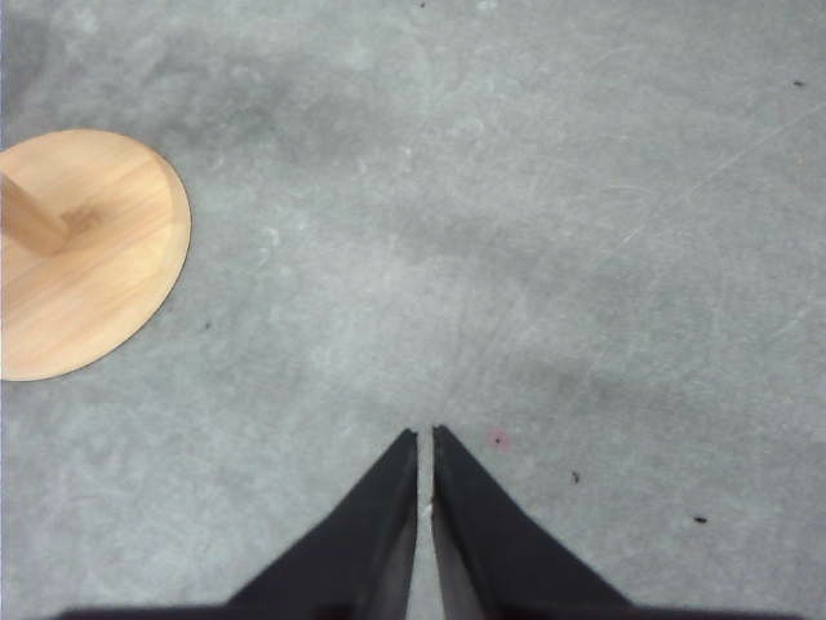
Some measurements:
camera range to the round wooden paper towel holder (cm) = 30.8
